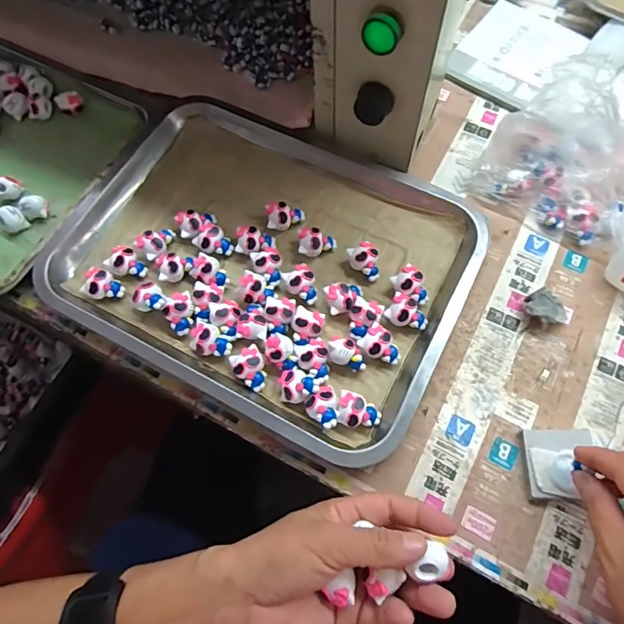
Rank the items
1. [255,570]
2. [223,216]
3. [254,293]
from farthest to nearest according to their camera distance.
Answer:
[223,216], [254,293], [255,570]

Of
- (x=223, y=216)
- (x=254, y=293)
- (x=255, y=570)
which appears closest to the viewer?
(x=255, y=570)

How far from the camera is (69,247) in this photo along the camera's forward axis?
42.0cm

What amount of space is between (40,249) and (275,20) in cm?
34.2

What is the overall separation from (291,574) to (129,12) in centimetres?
60.9

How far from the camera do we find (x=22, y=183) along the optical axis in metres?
0.467

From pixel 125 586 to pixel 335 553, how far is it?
0.130m

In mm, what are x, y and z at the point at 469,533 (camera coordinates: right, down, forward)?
(114, 161, 334)

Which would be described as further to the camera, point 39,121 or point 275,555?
point 39,121

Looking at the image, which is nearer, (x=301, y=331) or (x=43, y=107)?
(x=301, y=331)

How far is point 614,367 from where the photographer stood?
1.239 feet

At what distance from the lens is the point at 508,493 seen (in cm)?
34.4

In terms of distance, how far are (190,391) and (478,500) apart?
0.238 meters

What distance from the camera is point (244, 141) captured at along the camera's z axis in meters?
0.462

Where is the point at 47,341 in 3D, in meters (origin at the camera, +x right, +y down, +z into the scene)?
(-0.373, 0.041, 0.646)

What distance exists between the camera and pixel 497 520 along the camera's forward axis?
33.7cm

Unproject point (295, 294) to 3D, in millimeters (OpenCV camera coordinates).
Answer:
(-15, -15, 397)

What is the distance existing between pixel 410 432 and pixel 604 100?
311 mm

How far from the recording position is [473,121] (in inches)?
18.81

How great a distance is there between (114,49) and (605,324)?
0.587 m

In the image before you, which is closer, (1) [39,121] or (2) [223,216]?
(2) [223,216]

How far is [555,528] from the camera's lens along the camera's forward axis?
1.093 ft

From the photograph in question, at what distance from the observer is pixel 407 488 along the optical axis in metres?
0.344
